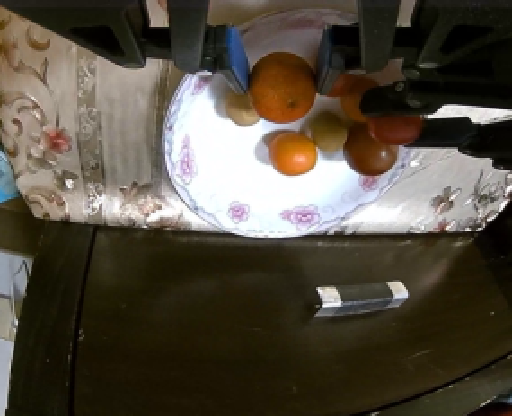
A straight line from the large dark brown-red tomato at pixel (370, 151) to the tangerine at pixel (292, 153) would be 5.3 cm long.
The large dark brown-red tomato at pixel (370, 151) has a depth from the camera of 20.9 cm.
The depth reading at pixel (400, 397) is 21.5 cm.
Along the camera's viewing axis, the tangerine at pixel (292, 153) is 21.5 cm out.
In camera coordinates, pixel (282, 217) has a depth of 27.1 cm.
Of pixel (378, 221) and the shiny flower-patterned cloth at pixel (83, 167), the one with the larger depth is pixel (378, 221).
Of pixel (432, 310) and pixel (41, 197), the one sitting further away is pixel (432, 310).
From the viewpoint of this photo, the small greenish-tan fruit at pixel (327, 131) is 21.5 cm away.
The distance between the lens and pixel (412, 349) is 24.9 cm.
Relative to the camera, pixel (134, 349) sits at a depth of 20.3 cm.
